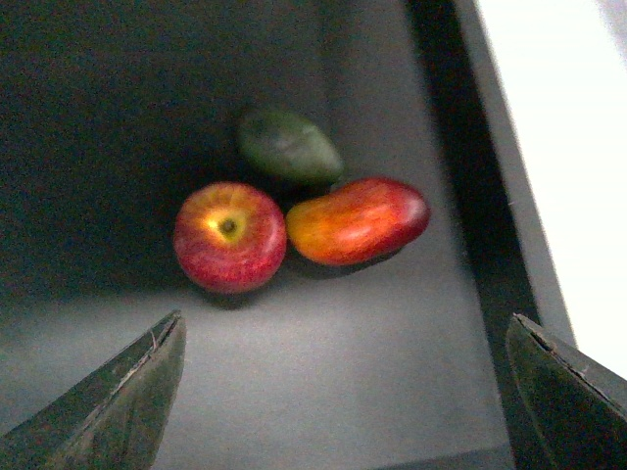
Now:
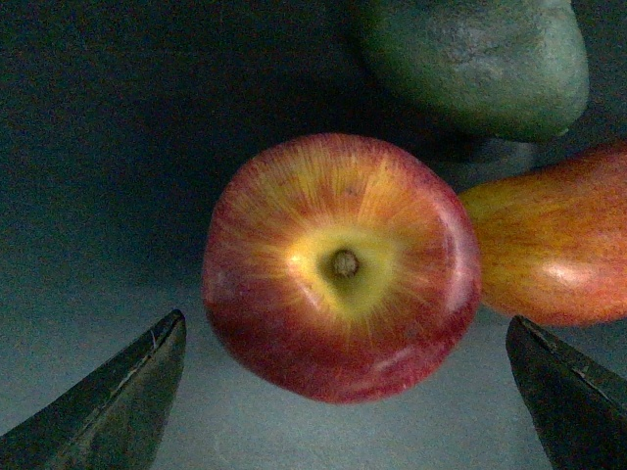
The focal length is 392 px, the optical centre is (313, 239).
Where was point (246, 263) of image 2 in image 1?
[189, 226]
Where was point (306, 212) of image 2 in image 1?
[210, 206]
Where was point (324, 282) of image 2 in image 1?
[220, 232]
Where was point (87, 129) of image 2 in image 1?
[112, 199]
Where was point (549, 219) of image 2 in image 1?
[322, 211]
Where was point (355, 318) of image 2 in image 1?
[231, 242]
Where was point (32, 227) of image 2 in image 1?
[85, 246]
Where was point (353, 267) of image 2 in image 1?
[231, 226]
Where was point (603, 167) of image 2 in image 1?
[346, 189]
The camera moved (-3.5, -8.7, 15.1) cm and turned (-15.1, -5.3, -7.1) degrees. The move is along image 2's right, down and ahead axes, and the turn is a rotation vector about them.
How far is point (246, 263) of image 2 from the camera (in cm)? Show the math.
Match in image 1: (189, 226)
Lens distortion: small
Without the rotation = (189, 226) rotated by (15.1, 5.3, 7.1) degrees = (232, 107)
Parallax in y = 107 - 263 = -156 px
Pixels from centre = 107 - 239 = -132 px
Depth = (focal length · move down - pixels from centre · move ahead) / parallax = (392 · (-8.7) - (-132) · 15.1) / (-156) = (-3410.4 - (-1993.2)) / (-156) = -1417.2 / (-156) = 9.1 cm
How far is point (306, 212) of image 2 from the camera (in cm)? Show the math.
Match in image 1: (210, 206)
Lens distortion: small
Without the rotation = (210, 206) rotated by (15.1, 5.3, 7.1) degrees = (254, 88)
Parallax in y = 88 - 212 = -124 px
Pixels from centre = 88 - 239 = -151 px
Depth = (focal length · move down - pixels from centre · move ahead) / parallax = (392 · (-8.7) - (-151) · 15.1) / (-124) = (-3410.4 - (-2280.1)) / (-124) = -1130.3 / (-124) = 9.1 cm
